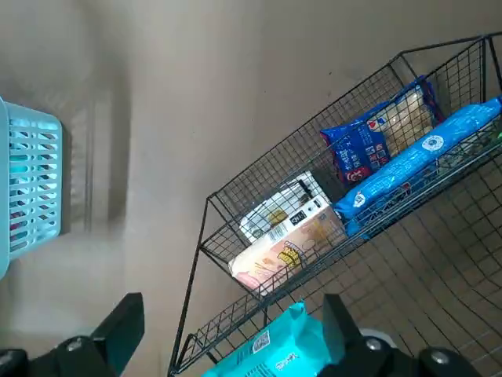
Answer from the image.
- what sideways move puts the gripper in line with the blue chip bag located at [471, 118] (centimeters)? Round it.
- right by 26 cm
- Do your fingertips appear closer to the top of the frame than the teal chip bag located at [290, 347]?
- yes
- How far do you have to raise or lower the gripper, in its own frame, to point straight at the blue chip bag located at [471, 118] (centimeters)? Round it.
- up by 11 cm
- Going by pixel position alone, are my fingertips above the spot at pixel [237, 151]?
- no
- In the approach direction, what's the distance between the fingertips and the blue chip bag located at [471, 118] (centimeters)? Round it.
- approx. 21 cm
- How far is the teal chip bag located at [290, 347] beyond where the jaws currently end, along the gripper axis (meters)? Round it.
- approx. 0.05 m
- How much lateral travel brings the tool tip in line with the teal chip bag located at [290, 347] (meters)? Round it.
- right by 0.04 m
